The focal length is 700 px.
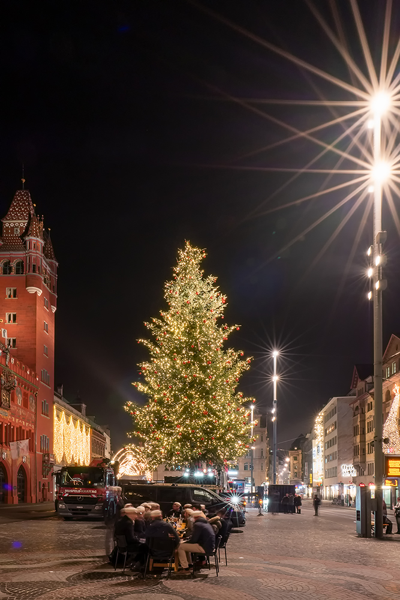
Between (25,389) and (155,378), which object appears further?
(25,389)

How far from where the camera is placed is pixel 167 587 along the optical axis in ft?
38.8

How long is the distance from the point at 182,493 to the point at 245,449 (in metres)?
13.3

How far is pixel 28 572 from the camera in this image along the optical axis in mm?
13281

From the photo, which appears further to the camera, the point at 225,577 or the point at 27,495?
the point at 27,495

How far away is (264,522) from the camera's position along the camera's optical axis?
34031 mm

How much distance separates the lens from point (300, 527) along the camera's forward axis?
2959 cm

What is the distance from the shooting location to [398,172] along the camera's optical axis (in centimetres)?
2345

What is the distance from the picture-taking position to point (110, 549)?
1653 centimetres

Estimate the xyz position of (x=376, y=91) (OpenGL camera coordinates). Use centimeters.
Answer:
(550, 649, -2189)

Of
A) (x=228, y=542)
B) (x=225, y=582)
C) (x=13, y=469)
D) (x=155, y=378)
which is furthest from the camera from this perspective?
(x=13, y=469)

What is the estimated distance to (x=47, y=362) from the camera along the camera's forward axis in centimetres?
7819

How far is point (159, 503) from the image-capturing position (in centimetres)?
2564

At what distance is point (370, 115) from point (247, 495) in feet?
145

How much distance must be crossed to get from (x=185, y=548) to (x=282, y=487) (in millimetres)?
38070

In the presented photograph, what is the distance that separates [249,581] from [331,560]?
429 cm

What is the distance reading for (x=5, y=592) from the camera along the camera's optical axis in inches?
433

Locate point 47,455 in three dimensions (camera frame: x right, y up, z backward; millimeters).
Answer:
(-15818, -16160, -72938)

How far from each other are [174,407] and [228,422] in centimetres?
288

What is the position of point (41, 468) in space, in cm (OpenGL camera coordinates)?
(-1595, -1700, -7075)

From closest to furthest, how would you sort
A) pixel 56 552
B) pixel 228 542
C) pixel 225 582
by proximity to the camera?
pixel 225 582 < pixel 56 552 < pixel 228 542

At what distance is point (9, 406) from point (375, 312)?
41.4 meters

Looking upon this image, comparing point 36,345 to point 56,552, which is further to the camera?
point 36,345
